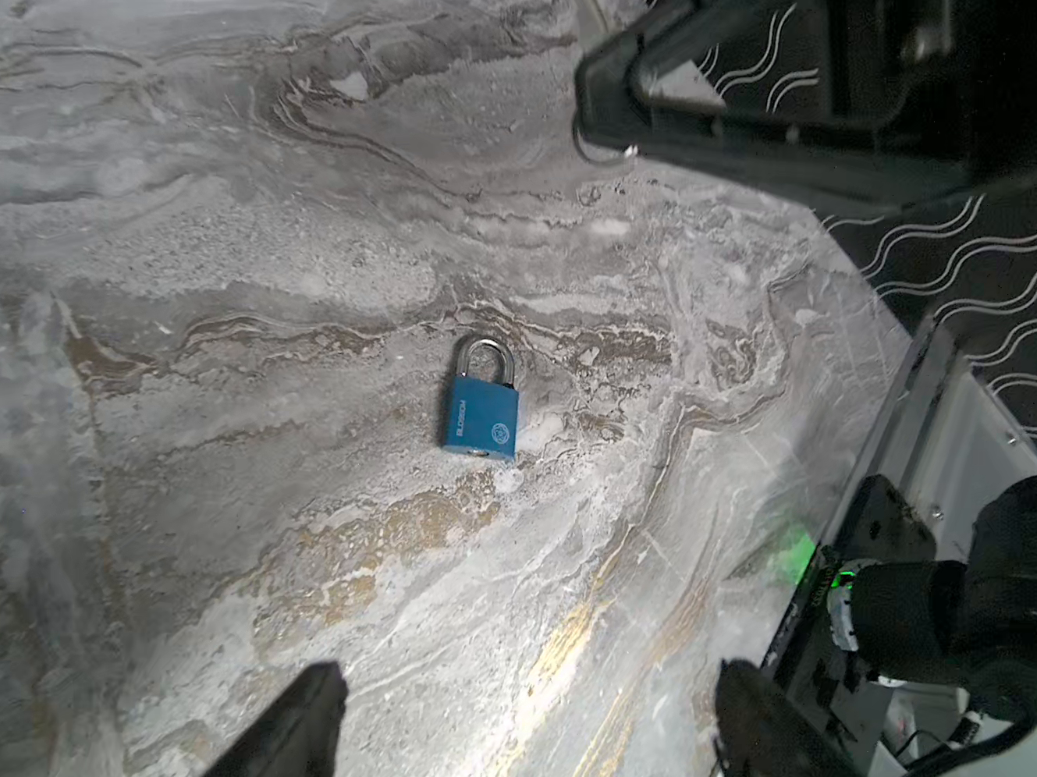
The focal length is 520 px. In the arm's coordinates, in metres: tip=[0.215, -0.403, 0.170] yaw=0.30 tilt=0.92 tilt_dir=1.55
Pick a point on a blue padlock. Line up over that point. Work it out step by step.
Blue padlock: pixel (481, 417)
Going straight down, the gripper lands at: (389, 660)
Gap right in the image ≈ 0.032 m
Gap up in the image ≈ 0.104 m
Image right, in the arm's axes = (cos(yaw), sin(yaw)) = (cos(0.30), sin(0.30)) = (0.955, 0.296)
Image up, in the arm's axes = (-sin(yaw), cos(yaw)) = (-0.296, 0.955)
Move = gap right * image right + gap up * image up = 0.032 * (0.955, 0.296) + 0.104 * (-0.296, 0.955) = (0.000, 0.109) m
Target = tip + move = (0.215, -0.403) + (0.000, 0.109) = (0.215, -0.294) m
Distance to move = sqrt(0.000^2 + 0.109^2) = 0.109 m
Already lined up (within 0.02 m)? 0.109 >= 0.02, so no
